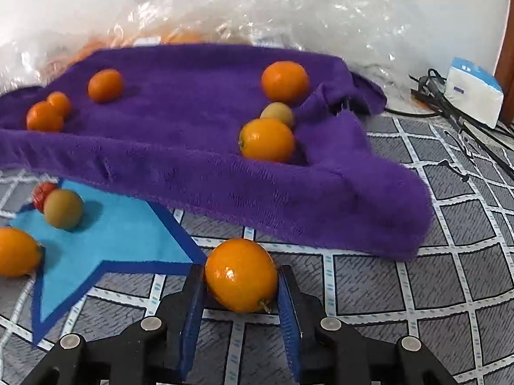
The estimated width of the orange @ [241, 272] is 3 cm.
